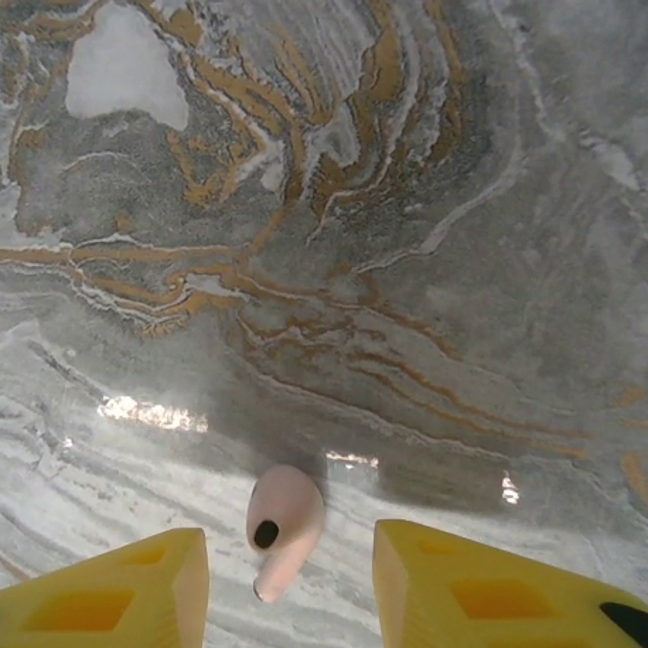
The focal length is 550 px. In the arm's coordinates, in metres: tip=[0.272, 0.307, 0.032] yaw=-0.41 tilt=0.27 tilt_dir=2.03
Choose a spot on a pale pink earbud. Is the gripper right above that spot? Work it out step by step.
Pale pink earbud: at (286, 512)
Where the gripper would land: (293, 537)
Gap right in the picture ~ -0.002 m
Gap up in the picture ~ 0.004 m
Picture right, in the arm's axes = (cos(yaw), sin(yaw)) = (cos(-0.41), sin(-0.41)) = (0.917, -0.399)
Picture up, in the arm's axes = (-sin(yaw), cos(yaw)) = (0.399, 0.917)
Move = gap right * picture right + gap up * picture up = -0.002 * (0.917, -0.399) + 0.004 * (0.399, 0.917) = (0.000, 0.004) m
New position = tip + move = (0.272, 0.307) + (0.000, 0.004) = (0.272, 0.311) m
Length of the move = sqrt(0.000**2 + 0.004**2) = 0.004 m
Lined up (within 0.02 m)? 0.004 < 0.02, so yes
